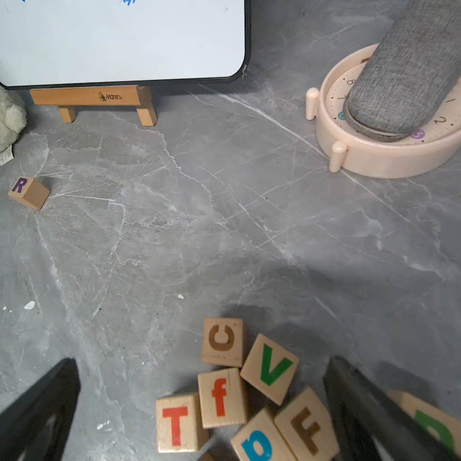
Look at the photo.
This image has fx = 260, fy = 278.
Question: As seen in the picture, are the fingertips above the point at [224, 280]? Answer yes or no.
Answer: no

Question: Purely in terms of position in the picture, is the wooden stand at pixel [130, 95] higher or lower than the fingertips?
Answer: higher

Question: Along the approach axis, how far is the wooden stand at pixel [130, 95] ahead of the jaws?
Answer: 28.2 centimeters

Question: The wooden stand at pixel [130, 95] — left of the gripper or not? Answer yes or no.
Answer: yes

